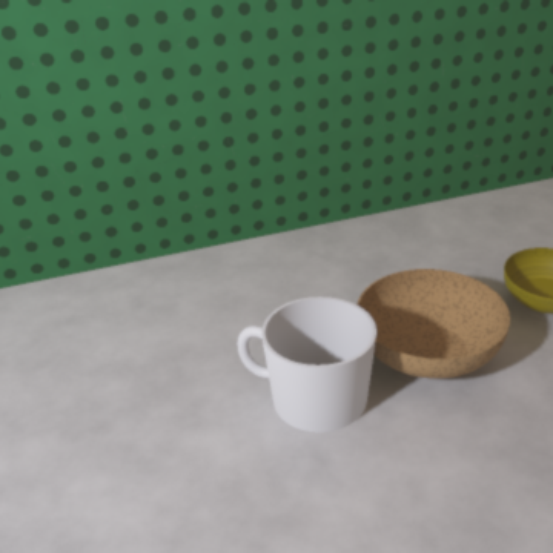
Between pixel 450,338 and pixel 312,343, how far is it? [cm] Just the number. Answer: 15
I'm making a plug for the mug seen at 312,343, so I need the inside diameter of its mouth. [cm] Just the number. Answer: 9
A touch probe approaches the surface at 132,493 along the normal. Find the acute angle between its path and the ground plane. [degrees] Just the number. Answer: 90
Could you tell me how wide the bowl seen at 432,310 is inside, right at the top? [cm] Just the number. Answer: 14
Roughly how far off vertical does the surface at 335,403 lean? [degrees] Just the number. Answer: 5
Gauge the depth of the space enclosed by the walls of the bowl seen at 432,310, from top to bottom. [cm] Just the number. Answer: 5
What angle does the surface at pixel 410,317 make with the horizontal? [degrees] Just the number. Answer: 33
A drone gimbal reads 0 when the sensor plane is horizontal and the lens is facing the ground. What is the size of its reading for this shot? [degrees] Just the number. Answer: 56
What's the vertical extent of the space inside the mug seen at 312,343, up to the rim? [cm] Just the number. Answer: 7
